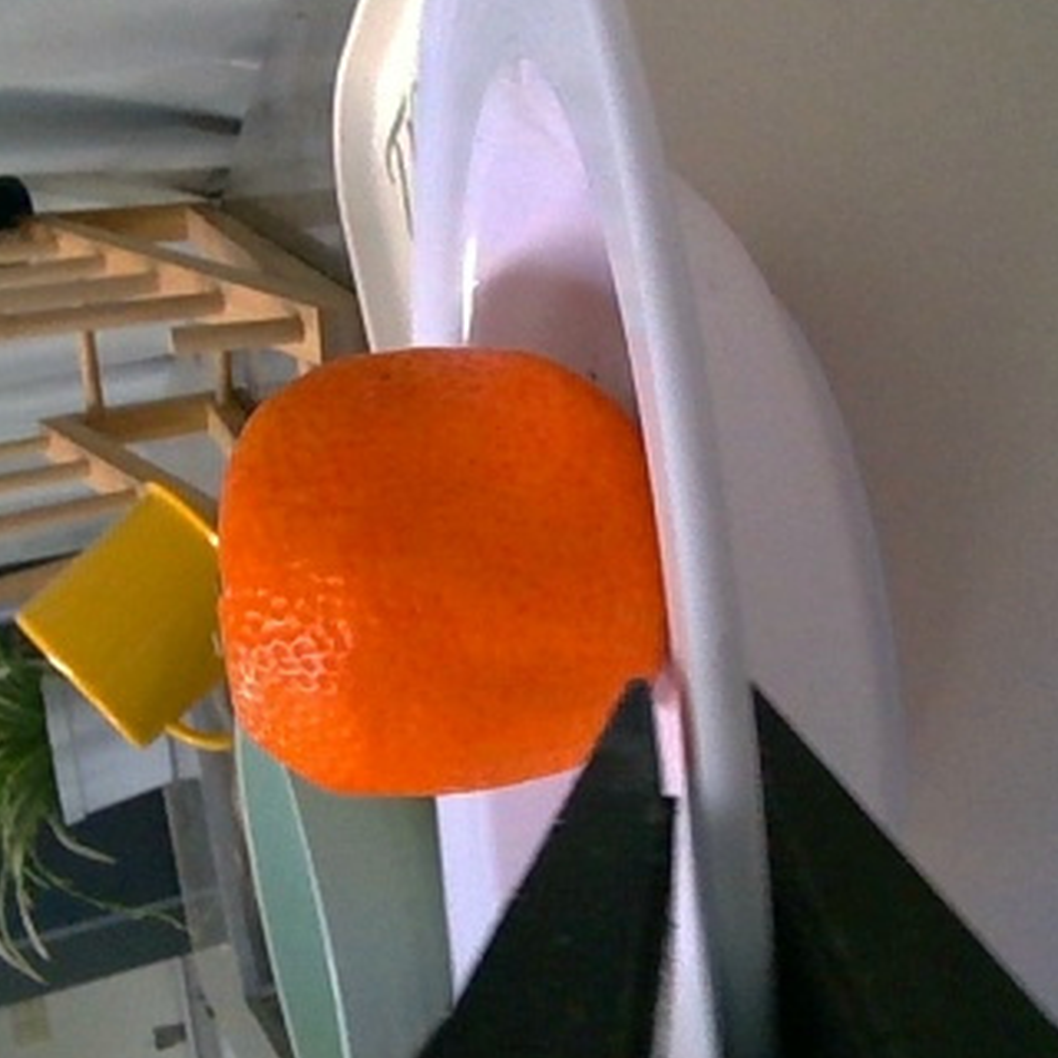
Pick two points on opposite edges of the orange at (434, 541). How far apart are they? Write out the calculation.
True size ≈ 5.3 cm
Edge pixels: (413, 352), (462, 789)
Apparent size = √((462 − 413)² + (789 − 352)²) = 440 px
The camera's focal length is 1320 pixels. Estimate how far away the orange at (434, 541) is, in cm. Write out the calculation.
Depth = focal length × true size / apparent size = 1320 × 5.3 / 440 = 15.9 cm
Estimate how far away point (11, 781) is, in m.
1.578
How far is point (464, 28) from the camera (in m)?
0.204
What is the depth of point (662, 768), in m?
0.088
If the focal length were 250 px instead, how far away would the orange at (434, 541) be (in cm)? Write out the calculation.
Depth = focal length × true size / apparent size = 250 × 5.3 / 440 = 3.0 cm
